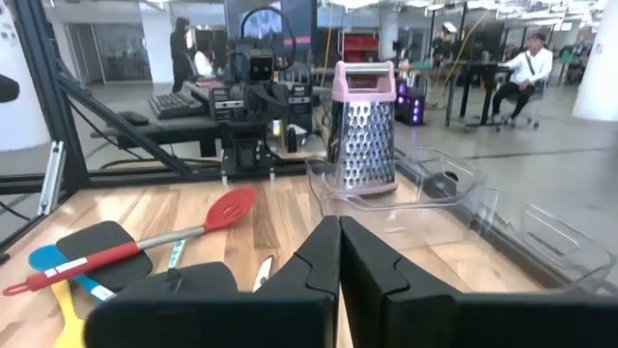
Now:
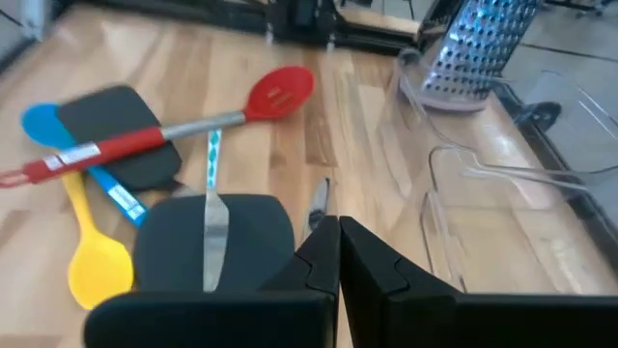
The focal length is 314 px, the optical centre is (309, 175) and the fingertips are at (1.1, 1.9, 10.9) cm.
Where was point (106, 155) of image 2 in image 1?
[92, 263]
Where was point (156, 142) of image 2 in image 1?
[132, 251]
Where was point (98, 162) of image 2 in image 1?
[84, 270]
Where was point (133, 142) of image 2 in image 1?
[113, 253]
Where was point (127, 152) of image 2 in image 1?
[109, 260]
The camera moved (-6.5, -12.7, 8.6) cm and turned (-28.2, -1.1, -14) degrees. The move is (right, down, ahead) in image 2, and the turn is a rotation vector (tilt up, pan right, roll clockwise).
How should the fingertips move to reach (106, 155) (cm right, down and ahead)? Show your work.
Same point in image 1: (92, 263)
Lens distortion: small
Corrected for the turn = (92, 263) rotated by (28.2, 1.1, 14) degrees = (99, 51)
Disparity in y = 51 - 155 = -104 px
Pixels from centre = 51 - 175 = -124 px
Depth = (focal length × move down - pixels from centre × move ahead) / disparity = (314 × (-12.7) - (-124) × 8.6) / (-104) = (-3987.8 - (-1066.4)) / (-104) = -2921.4 / (-104) = 28.1 cm
Right of the camera ≈ -18.4 cm
Down from the camera ≈ -1.8 cm
Offset = (right, down, depth) - fingertips = (-18.4, -1.8, 28.1) - (1.1, 1.9, 10.9) = (-19.5, -3.7, 17.2) cm
Between the fingers? no
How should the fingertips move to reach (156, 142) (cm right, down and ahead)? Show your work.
Same point in image 1: (132, 251)
Lens distortion: small
Corrected for the turn = (132, 251) rotated by (28.2, 1.1, 14) degrees = (139, 48)
Disparity in y = 48 - 142 = -94 px
Pixels from centre = 48 - 175 = -127 px
Depth = (focal length × move down - pixels from centre × move ahead) / disparity = (314 × (-12.7) - (-127) × 8.6) / (-94) = (-3987.8 - (-1092.2)) / (-94) = -2895.6 / (-94) = 30.8 cm
Right of the camera = (x - centre x) × depth / focal length = (156 - 309) × 30.8 / 314 = -15.0 cm
Down from the camera = (y - centre y) × depth / focal length = (142 - 175) × 30.8 / 314 = -3.2 cm
Offset = (right, down, depth) - fingertips = (-15.0, -3.2, 30.8) - (1.1, 1.9, 10.9) = (-16.1, -5.1, 19.9) cm
Between the fingers? no
